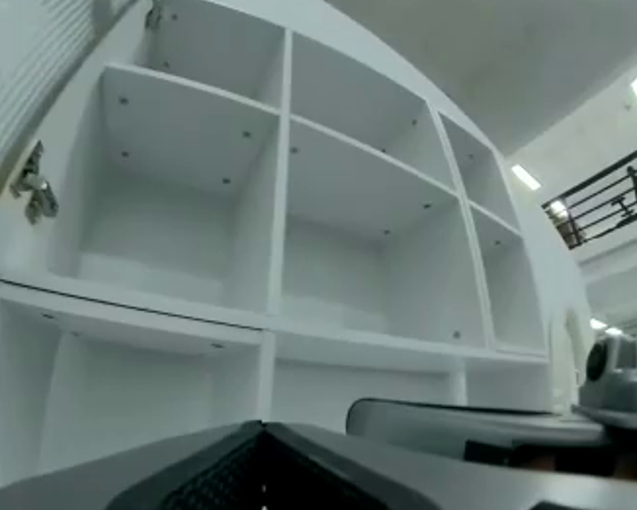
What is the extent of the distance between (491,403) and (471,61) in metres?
4.142

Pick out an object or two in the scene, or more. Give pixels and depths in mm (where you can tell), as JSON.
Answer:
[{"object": "small metal fitting", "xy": [38, 186], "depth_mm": 202}, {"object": "cabinet door", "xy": [8, 8]}]

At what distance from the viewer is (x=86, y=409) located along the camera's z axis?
12.54 inches

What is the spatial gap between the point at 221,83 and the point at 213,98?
34.8 centimetres

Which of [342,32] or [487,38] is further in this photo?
[487,38]

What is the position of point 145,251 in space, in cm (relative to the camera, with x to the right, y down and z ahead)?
(-30.0, -1.0, 45.9)

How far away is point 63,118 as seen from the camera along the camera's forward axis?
237 millimetres

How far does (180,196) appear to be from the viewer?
53.3 centimetres

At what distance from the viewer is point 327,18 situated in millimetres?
1328

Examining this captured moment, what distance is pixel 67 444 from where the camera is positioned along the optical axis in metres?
0.280

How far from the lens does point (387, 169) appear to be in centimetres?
52.3

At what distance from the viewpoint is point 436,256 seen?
0.608 m

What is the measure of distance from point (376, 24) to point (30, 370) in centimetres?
412.1

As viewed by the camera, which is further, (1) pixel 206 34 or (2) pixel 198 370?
(1) pixel 206 34

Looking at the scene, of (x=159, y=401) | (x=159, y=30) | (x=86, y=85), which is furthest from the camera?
(x=159, y=30)

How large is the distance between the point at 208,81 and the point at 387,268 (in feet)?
2.087

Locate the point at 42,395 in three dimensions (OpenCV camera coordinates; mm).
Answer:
(-365, 190, 263)

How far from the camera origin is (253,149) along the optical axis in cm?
47.0
